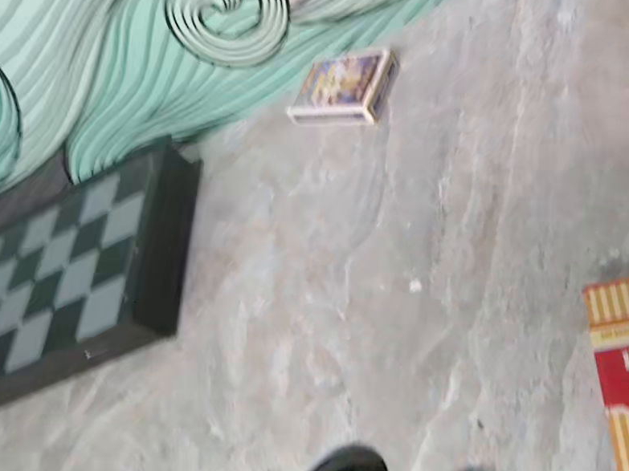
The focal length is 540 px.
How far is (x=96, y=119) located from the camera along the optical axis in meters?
0.60

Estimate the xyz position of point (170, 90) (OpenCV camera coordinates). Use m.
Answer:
(-0.139, -0.139, 0.579)

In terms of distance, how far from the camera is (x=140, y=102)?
1.930 ft

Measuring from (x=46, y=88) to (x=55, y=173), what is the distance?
10.2 centimetres

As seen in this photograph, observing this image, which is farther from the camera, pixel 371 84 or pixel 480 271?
pixel 371 84

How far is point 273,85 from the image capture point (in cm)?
57.1

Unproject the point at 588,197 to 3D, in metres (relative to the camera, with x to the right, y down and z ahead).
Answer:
(0.161, -0.020, 0.293)

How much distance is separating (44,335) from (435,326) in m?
0.32

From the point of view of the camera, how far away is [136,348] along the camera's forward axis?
458 millimetres

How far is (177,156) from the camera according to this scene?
0.54m

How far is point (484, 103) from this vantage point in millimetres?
373

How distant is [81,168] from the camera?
643 mm

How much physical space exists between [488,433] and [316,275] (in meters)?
0.17

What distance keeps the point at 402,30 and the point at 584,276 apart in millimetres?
282

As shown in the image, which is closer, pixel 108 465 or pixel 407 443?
pixel 407 443

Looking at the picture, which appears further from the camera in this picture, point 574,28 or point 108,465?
point 108,465

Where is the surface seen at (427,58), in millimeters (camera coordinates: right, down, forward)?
(95, -136, 431)

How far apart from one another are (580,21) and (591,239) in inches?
6.68

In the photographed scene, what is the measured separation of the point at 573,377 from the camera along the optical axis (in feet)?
0.83

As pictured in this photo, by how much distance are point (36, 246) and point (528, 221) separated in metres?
0.45

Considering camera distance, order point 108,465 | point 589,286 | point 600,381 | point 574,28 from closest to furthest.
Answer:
point 600,381 < point 589,286 < point 574,28 < point 108,465

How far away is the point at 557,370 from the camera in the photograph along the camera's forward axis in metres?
0.26

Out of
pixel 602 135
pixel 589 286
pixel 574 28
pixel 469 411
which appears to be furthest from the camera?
pixel 574 28
